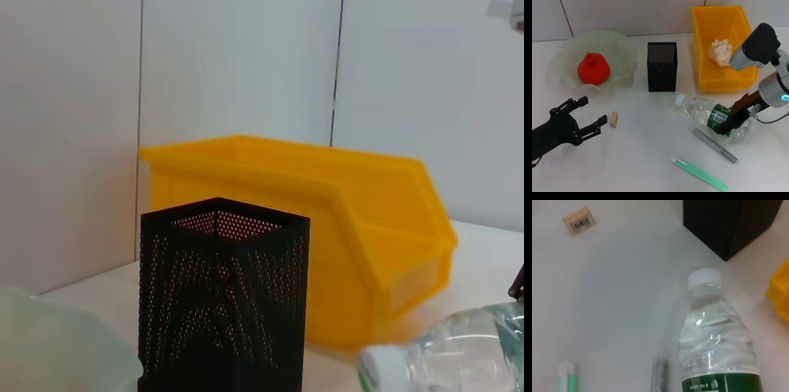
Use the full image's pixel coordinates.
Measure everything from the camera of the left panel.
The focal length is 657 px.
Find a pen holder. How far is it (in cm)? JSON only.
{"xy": [222, 300], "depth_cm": 33.9}
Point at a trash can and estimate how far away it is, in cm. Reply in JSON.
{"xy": [322, 219], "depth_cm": 43.8}
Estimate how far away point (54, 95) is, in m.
0.520
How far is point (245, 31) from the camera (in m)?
0.715
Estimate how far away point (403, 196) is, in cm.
52.6
